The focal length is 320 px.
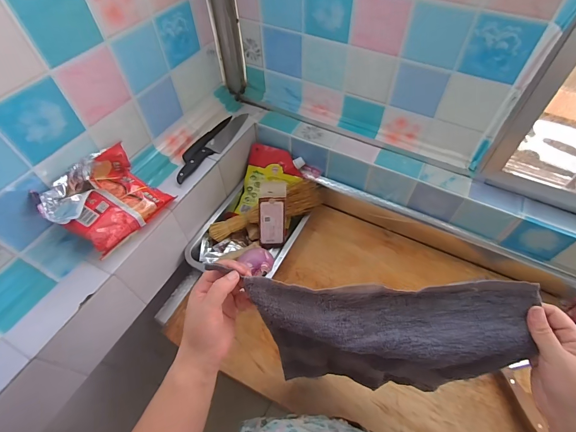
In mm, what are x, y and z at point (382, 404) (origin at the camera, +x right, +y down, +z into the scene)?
(168, 335, 558)

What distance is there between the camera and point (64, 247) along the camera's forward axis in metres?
0.56

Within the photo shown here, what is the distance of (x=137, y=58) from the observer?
0.56 metres

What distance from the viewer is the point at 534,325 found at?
0.34m

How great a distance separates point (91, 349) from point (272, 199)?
1.409ft

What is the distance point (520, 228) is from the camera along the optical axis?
0.62 meters

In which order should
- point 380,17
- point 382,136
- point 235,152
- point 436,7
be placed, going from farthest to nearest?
1. point 235,152
2. point 382,136
3. point 380,17
4. point 436,7

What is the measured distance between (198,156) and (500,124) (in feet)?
1.92

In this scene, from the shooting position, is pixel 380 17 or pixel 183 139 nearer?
pixel 380 17

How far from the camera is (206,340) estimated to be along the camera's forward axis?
1.162 feet

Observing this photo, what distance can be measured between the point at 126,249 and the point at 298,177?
15.30 inches

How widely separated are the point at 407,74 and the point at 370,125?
13.7 cm

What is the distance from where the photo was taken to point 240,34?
71.0 cm

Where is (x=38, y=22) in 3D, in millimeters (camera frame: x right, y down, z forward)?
(-320, -248, 421)

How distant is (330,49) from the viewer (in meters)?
0.63

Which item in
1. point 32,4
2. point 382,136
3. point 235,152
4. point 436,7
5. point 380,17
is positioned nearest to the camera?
point 32,4

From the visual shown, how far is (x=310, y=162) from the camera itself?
2.521 feet

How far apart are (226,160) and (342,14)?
39.7 cm

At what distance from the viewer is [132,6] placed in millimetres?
518

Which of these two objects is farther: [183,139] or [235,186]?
[235,186]

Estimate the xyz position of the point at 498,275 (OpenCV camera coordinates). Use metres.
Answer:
(0.484, 0.136, 0.714)

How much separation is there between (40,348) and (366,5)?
75.3cm

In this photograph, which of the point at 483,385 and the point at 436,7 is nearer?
the point at 436,7
